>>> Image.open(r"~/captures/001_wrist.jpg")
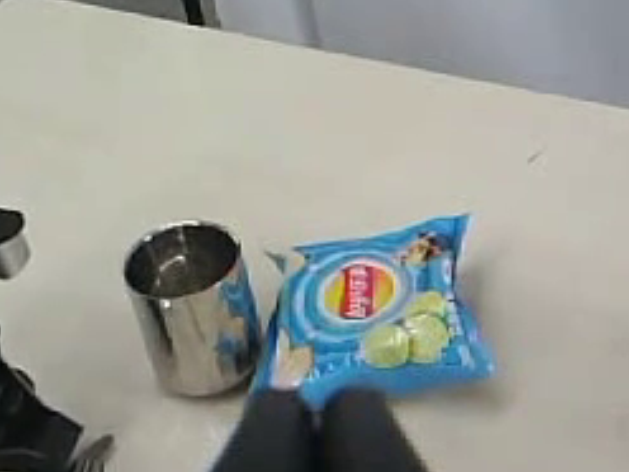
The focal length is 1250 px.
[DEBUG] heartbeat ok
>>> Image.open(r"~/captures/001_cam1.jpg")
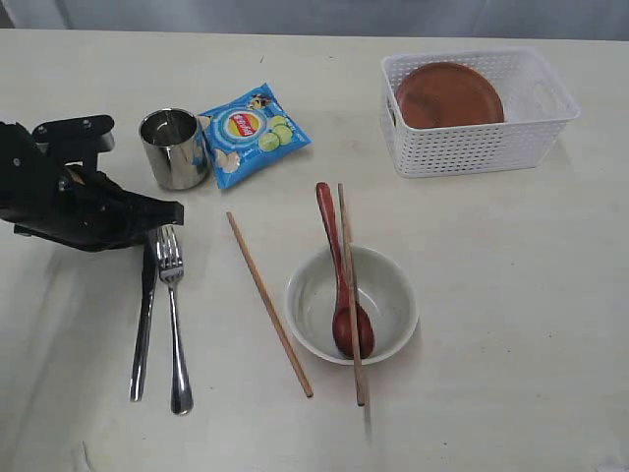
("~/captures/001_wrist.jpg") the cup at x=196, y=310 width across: 6.5 cm
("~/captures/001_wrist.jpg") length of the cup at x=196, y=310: 10.0 cm
